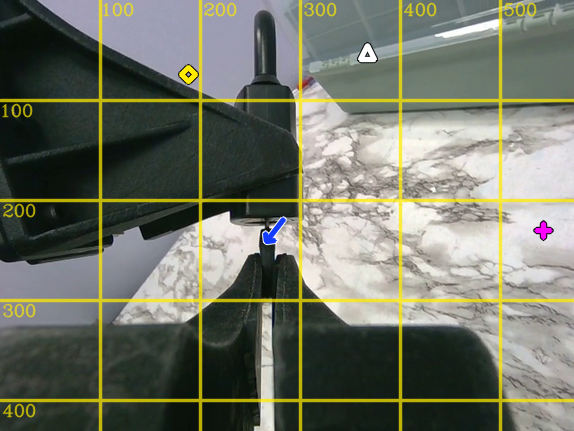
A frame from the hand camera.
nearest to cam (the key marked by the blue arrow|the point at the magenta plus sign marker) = key marked by the blue arrow
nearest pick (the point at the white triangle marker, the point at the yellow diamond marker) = point at the white triangle marker
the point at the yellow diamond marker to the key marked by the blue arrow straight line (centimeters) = 68
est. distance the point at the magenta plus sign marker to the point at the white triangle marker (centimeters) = 27
